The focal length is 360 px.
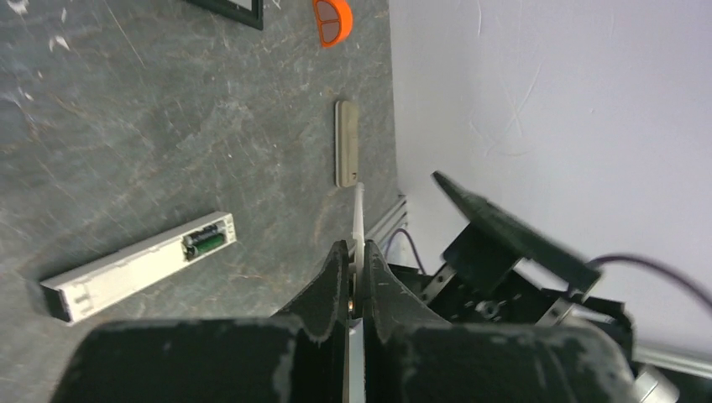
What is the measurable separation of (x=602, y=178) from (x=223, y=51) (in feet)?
2.238

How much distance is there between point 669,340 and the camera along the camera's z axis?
0.736 metres

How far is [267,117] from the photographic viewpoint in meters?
0.416

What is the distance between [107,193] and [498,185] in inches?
27.29

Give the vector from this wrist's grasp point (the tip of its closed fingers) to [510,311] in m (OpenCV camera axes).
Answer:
(0.110, 0.060, 0.113)

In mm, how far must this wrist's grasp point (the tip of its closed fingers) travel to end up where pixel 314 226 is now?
384

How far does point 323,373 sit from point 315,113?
0.480m

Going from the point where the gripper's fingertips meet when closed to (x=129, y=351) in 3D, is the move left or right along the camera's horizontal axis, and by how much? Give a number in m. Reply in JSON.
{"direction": "left", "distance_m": 0.018}

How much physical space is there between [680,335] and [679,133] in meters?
0.414

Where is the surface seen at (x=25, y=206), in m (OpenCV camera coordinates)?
(-0.211, 0.002, 0.225)

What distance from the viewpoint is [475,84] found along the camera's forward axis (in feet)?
2.346

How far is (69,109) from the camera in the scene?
0.240m

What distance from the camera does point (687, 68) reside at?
0.572 metres

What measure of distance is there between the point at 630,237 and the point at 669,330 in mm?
222

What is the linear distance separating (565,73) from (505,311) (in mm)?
556

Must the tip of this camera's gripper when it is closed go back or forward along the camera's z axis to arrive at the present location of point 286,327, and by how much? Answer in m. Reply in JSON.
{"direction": "back", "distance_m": 0.115}

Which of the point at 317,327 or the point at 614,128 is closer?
the point at 317,327

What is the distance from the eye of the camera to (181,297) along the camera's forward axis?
1.097 feet

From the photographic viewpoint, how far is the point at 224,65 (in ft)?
1.157

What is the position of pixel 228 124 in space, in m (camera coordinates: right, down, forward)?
(-0.134, -0.079, 0.365)

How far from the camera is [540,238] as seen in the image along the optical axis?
236mm

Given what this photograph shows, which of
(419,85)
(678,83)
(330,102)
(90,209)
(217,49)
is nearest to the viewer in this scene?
(90,209)

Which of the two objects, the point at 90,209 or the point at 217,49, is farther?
the point at 217,49

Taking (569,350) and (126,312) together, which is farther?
(126,312)

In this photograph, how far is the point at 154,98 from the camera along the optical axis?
0.961 ft

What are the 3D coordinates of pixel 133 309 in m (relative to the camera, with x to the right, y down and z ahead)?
(-0.187, 0.087, 0.293)

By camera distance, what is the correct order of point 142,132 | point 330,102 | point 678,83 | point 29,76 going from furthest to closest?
point 678,83
point 330,102
point 142,132
point 29,76
